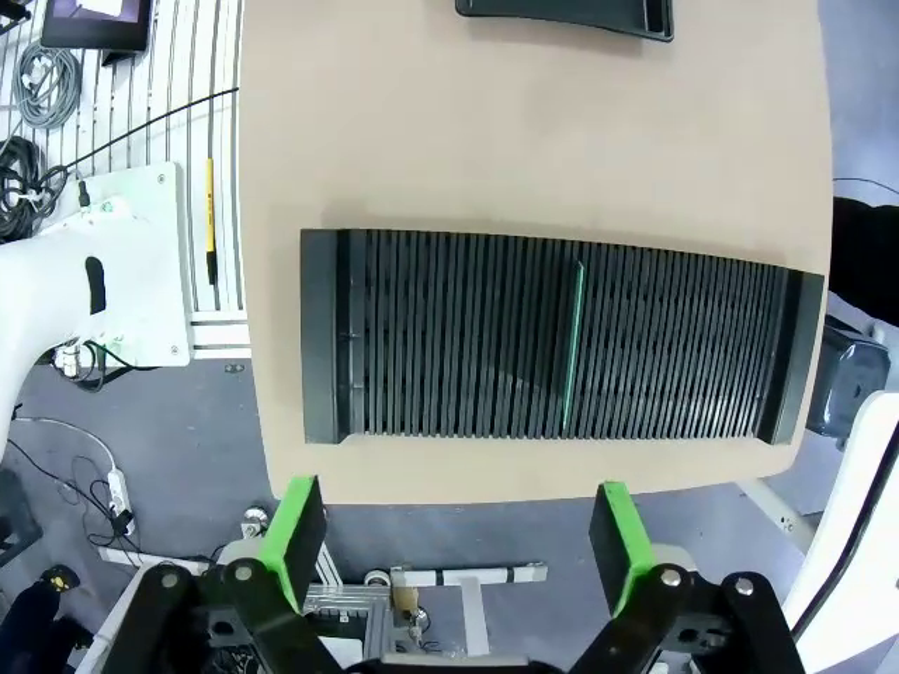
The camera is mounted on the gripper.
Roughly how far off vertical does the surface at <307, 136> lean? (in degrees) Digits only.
90
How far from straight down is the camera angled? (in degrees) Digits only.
14
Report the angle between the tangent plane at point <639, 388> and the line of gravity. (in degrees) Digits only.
89
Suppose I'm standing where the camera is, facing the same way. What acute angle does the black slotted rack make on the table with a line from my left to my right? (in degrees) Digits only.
3
